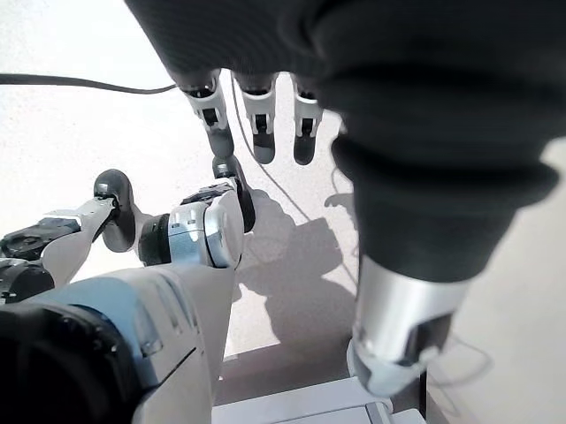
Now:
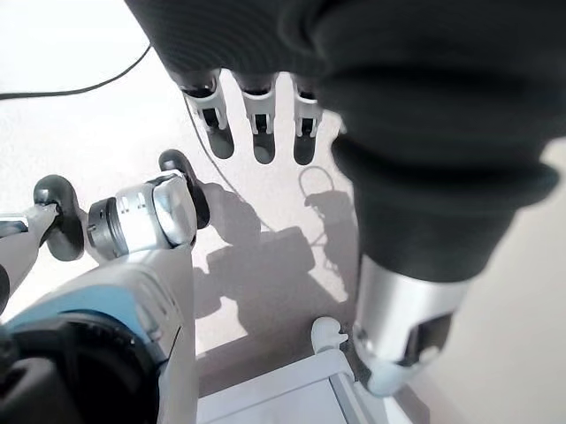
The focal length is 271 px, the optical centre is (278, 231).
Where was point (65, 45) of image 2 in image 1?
[135, 45]
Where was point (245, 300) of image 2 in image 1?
[280, 308]
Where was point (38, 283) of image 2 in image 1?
[89, 271]
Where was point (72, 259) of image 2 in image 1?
[123, 250]
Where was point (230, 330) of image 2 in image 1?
[262, 337]
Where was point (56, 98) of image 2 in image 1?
[122, 96]
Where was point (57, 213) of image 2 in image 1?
[113, 207]
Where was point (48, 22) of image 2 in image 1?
[120, 22]
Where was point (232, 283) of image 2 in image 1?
[269, 289]
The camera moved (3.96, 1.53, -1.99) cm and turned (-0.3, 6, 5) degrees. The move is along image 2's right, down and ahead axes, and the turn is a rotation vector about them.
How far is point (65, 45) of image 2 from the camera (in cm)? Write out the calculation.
Same point in image 1: (135, 45)
Lens distortion: too large to triangulate
Depth ≈ 54.9 cm
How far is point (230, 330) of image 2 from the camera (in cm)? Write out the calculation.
Same point in image 1: (262, 337)
Lens distortion: small
Corrected for the turn = (262, 337) rotated by (0.3, -6, -5) degrees = (243, 339)
Parallax in x = 243 - 230 = 13 px
Pixels from centre = 243 - 278 = -35 px
Depth = (focal length × move right - pixels from centre × move ahead) / parallax = (271 × 3.96 - (-35) × (-1.99)) / 13 = (1073.16 - 69.65) / 13 = 1003.51 / 13 = 77.2 cm
